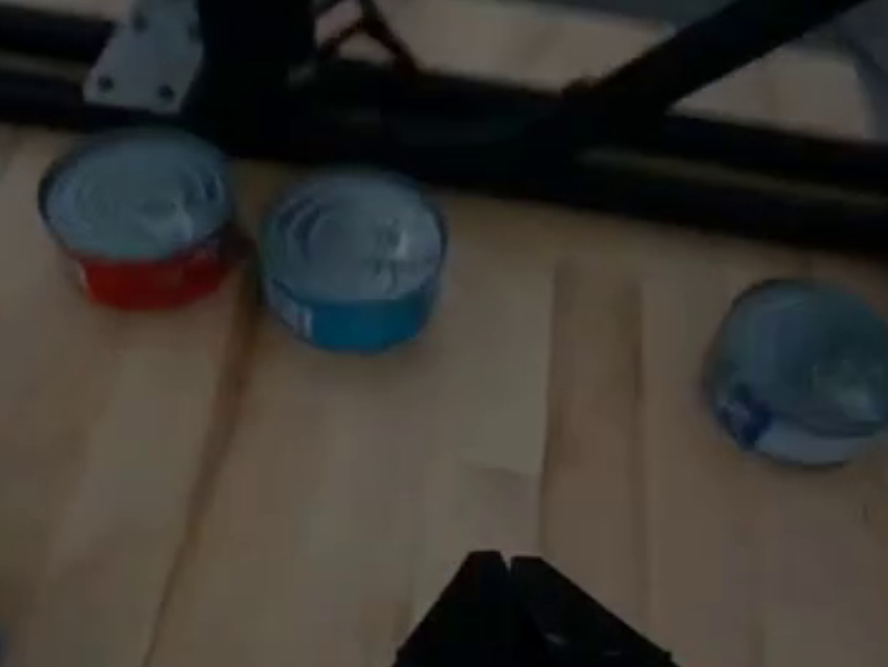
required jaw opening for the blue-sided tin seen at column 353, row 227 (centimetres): 7.9
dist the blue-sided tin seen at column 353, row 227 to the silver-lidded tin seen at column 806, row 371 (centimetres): 20.5
